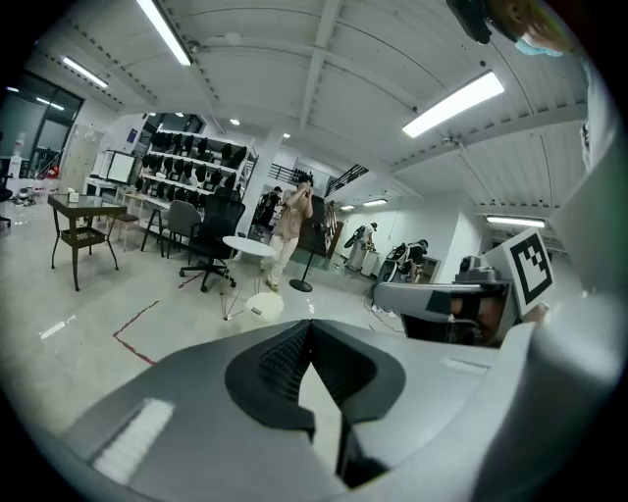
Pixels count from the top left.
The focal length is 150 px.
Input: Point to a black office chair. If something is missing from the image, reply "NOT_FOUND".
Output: (212, 241)
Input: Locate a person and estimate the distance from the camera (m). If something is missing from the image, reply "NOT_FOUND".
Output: (291, 221), 2.0 metres
